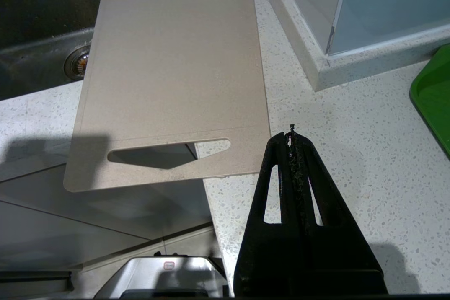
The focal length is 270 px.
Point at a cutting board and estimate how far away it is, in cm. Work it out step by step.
Position in the image: (170, 76)
Opposite edges: (80, 96), (265, 96)
Size in pixels = 265 - 80 = 185 px
Actual size ≈ 26.0 cm
Distance from the camera = focal length × actual size / size in pixels = 270 × 26.0 / 185 = 37.9 cm
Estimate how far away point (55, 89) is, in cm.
38.4
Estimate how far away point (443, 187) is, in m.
0.321
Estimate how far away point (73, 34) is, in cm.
68.1
